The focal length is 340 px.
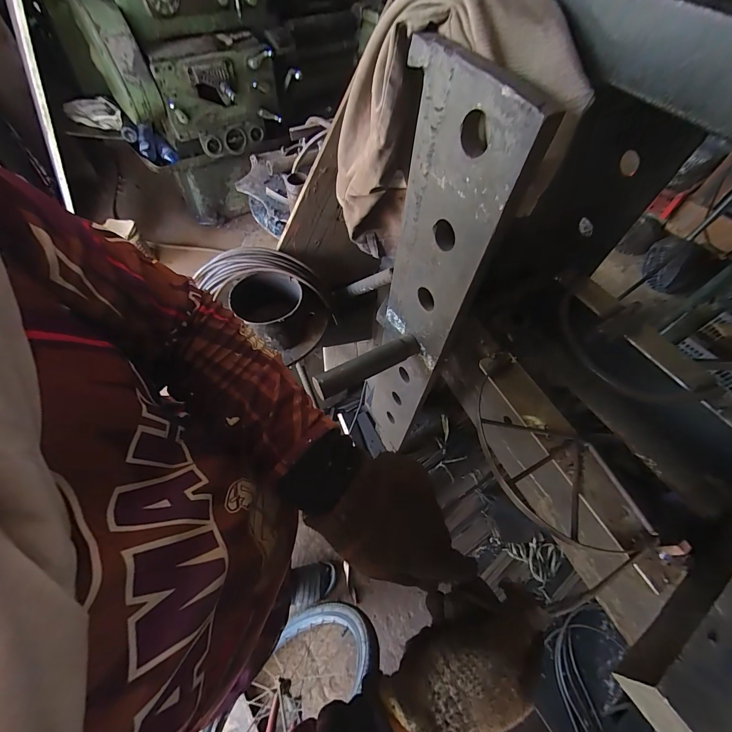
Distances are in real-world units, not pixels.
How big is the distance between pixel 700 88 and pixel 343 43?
85.30 inches

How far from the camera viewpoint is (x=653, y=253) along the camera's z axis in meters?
1.87

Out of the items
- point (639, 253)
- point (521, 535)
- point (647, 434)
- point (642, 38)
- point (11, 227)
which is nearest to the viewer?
point (11, 227)

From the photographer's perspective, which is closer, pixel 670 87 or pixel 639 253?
pixel 670 87

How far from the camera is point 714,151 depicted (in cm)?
174.4

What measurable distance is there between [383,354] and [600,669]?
0.84 metres

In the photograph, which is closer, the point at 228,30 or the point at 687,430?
the point at 687,430

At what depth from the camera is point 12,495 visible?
0.405 feet

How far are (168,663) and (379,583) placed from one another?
1159 millimetres

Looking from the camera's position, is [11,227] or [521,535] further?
[521,535]

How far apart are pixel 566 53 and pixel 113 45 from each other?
1.79 m

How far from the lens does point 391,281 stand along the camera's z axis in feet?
1.59

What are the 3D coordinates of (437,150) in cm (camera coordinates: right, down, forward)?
(6.4, -19.4, 30.8)

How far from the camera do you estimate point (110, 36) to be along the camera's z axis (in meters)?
1.24

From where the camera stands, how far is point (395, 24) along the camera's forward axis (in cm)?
27.3

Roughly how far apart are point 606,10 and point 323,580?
1.31m

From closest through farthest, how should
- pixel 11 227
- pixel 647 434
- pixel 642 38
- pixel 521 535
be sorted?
pixel 11 227 < pixel 642 38 < pixel 647 434 < pixel 521 535

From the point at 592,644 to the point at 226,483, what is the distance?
91.8 centimetres

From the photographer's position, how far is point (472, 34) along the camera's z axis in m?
0.25

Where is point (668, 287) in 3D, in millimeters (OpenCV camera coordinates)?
(1637, -425, 1849)

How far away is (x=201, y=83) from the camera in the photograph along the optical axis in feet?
4.89

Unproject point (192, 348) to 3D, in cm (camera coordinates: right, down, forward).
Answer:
(-14.6, -1.5, 28.8)

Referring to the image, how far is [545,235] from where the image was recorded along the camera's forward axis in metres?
0.57
